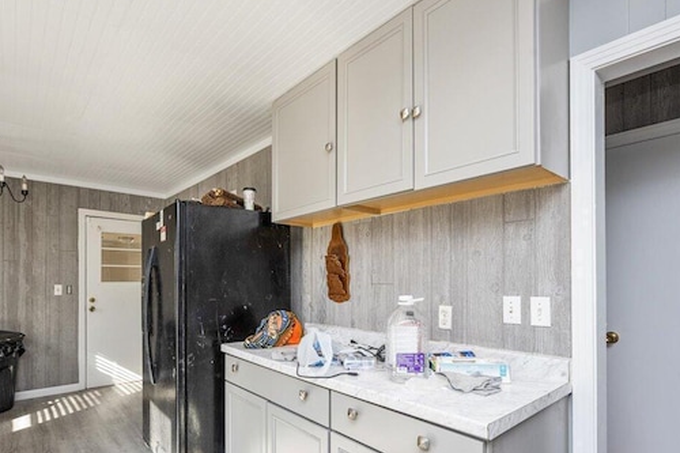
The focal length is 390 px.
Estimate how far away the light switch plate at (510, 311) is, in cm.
161.5
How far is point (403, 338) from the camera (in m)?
1.64
